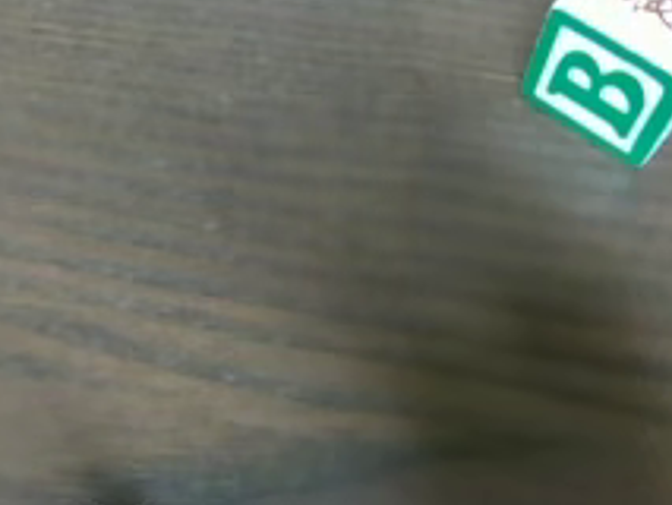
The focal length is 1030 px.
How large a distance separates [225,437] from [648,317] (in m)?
0.084

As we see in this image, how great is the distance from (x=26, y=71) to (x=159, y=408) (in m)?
0.083

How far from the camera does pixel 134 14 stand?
227mm

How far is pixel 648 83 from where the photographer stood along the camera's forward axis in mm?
196

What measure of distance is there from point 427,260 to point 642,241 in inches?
1.69

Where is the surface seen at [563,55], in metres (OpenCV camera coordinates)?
(0.044, -0.038, 0.205)

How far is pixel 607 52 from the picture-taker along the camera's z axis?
0.645 ft

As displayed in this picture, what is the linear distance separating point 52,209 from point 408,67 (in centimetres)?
8.2

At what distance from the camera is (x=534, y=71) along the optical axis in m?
0.214

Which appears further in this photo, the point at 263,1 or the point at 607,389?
the point at 263,1

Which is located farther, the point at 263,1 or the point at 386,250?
the point at 263,1

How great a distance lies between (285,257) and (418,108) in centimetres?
4.5

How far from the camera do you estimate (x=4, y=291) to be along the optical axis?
19.4 centimetres

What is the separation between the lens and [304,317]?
0.196 m

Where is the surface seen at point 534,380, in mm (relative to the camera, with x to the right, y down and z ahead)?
(36, 24, 194)

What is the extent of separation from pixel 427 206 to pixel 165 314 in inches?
2.24

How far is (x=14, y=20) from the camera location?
0.224 metres

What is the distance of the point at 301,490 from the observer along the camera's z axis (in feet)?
0.594

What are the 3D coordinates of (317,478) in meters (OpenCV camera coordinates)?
(-0.004, 0.040, 0.182)

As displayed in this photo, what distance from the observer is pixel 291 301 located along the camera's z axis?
7.77 inches
